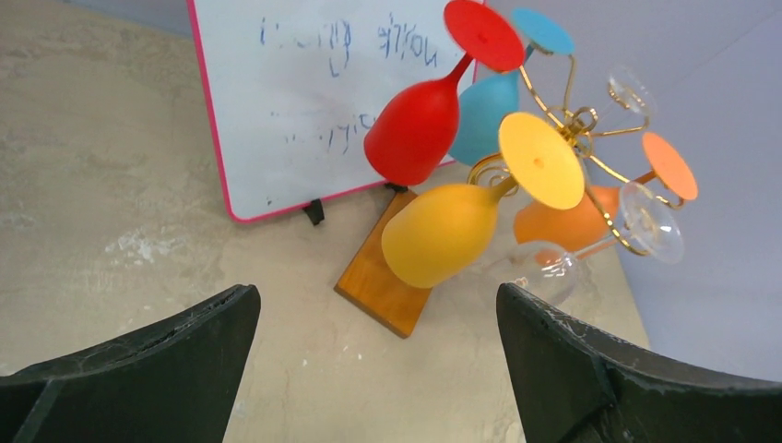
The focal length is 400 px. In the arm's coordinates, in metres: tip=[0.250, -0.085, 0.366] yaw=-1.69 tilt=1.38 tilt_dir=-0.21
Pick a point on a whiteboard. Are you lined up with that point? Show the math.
Whiteboard: pixel (308, 62)
Spot straight below the gripper: (240, 398)
Error right in the picture ≈ -0.015 m (measured parallel to the ground, though from here the point appears right of the landing spot)
Error up in the picture ≈ 0.338 m
Picture right, in the arm's axes = (cos(yaw), sin(yaw)) = (cos(-1.69), sin(-1.69)) = (-0.119, -0.993)
Picture up, in the arm's axes = (-sin(yaw), cos(yaw)) = (0.993, -0.119)
Move = error right · picture right + error up · picture up = -0.015 · (-0.119, -0.993) + 0.338 · (0.993, -0.119) = (0.337, -0.025) m
Target = tip + move = (0.250, -0.085) + (0.337, -0.025) = (0.587, -0.110) m
Distance to move = √(0.337² + (-0.025)²) = 0.338 m
Lined up (within 0.02 m)? 0.338 ≥ 0.02, so no
